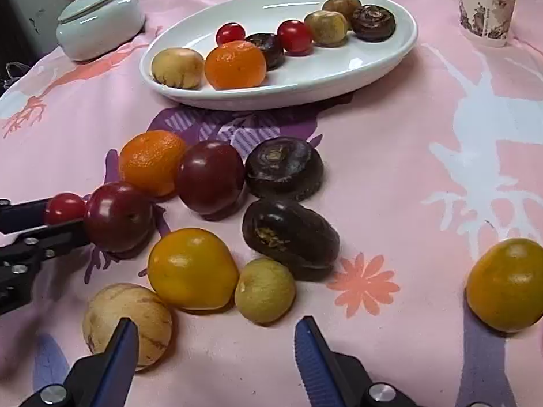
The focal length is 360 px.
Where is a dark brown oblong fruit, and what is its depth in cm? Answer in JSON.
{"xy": [282, 166], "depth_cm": 18.4}
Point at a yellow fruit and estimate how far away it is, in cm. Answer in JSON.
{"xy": [192, 271], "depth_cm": 14.9}
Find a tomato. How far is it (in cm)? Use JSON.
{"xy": [295, 34], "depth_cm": 26.4}
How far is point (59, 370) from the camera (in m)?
0.168
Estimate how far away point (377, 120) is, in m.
0.212
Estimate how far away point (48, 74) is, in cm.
47.0
